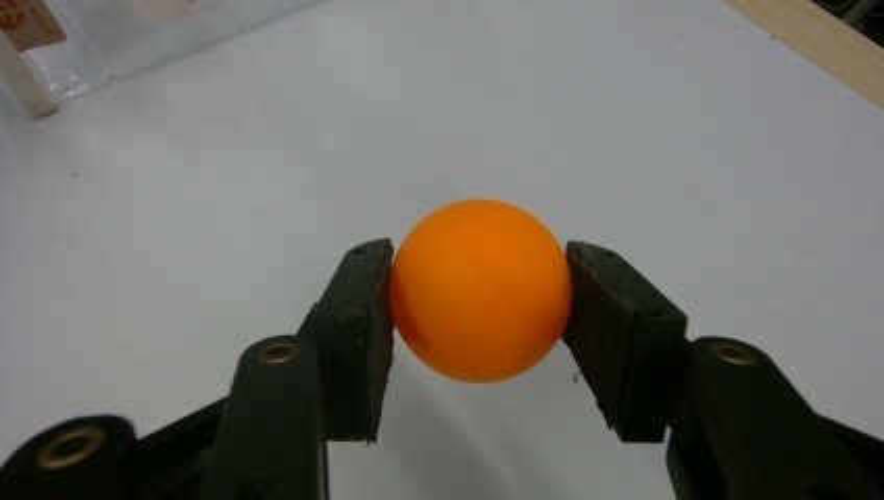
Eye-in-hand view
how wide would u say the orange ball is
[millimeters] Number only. 36
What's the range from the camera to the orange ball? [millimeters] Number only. 85
